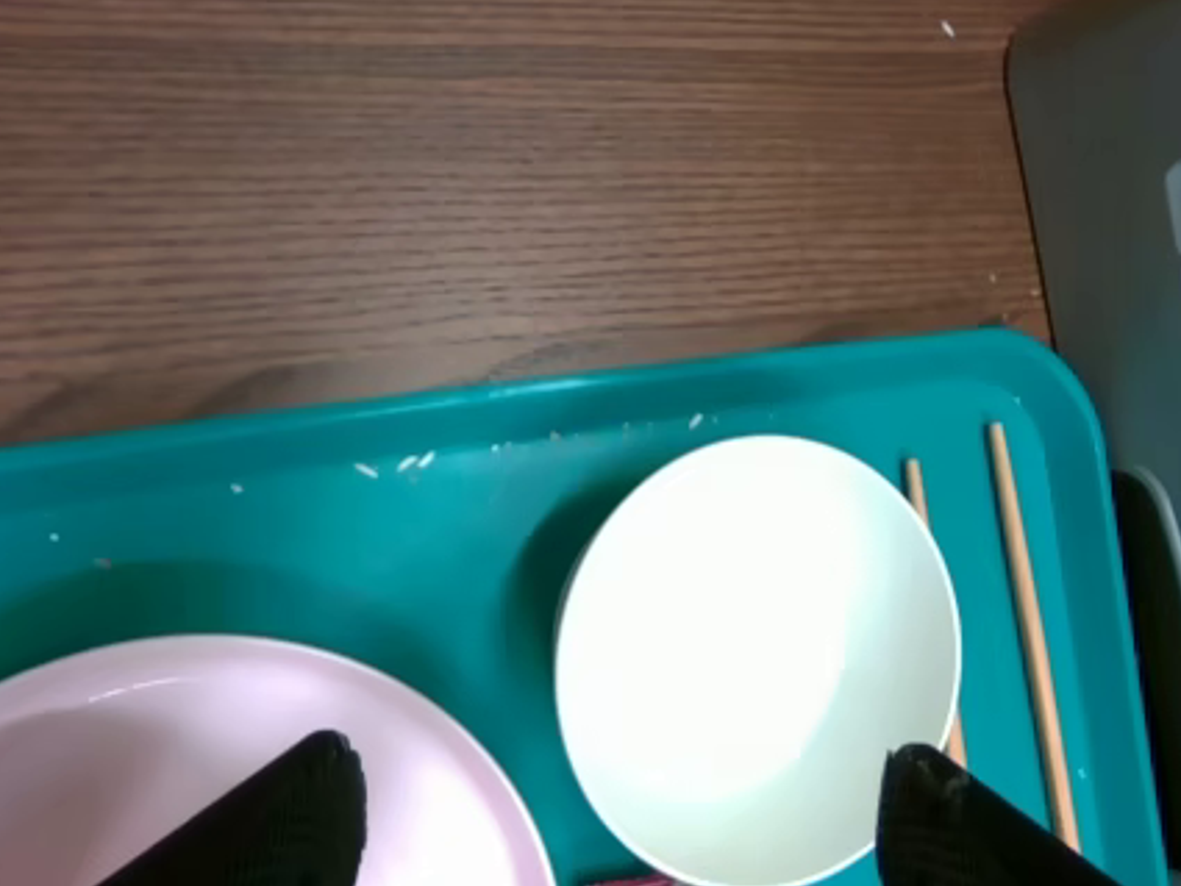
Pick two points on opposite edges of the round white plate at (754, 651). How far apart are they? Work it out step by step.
Real size: about 11.8 cm
Opposite edges: (627, 843), (882, 476)
Apparent size = sqrt((882 - 627)^2 + (843 - 476)^2) = 447 px
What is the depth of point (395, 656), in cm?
25.3
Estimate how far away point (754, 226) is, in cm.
29.9
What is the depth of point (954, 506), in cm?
31.8
